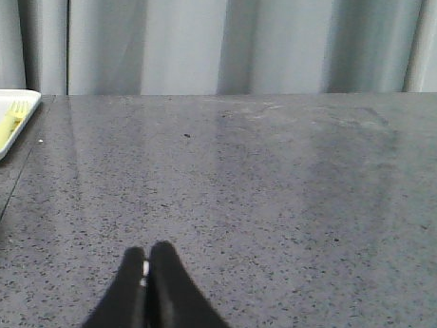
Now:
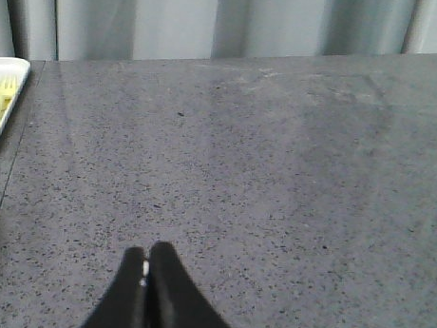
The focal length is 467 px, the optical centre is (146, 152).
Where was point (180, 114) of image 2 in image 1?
[187, 135]
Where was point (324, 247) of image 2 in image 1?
[336, 240]
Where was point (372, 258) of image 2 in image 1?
[387, 249]
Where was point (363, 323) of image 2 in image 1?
[381, 302]
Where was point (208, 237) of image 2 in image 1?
[217, 230]
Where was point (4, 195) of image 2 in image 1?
[11, 195]
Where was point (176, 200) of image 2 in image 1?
[183, 201]
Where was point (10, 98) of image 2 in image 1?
[21, 120]
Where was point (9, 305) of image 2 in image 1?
[12, 283]
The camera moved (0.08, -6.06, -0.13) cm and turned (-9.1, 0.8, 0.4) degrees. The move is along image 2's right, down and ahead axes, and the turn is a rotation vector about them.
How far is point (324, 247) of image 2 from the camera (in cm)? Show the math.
Match in image 1: (336, 240)
Lens distortion: small
Without the rotation = (336, 240) rotated by (9.1, -0.8, -0.4) degrees = (326, 163)
Shift in y = 163 - 247 = -84 px
Pixels from centre = 163 - 152 = 11 px
Depth = (focal length * move down - pixels from centre * move ahead) / shift = (467 * (-6.06) - 11 * (-0.13)) / (-84) = (-2830.02 - (-1.43)) / (-84) = -2828.59 / (-84) = 33.7 cm
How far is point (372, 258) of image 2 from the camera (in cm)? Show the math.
Match in image 1: (387, 249)
Lens distortion: small
Without the rotation = (387, 249) rotated by (9.1, -0.8, -0.4) degrees = (375, 171)
Shift in y = 171 - 258 = -87 px
Pixels from centre = 171 - 152 = 19 px
Depth = (focal length * move down - pixels from centre * move ahead) / shift = (467 * (-6.06) - 19 * (-0.13)) / (-87) = (-2830.02 - (-2.47)) / (-87) = -2827.55 / (-87) = 32.5 cm
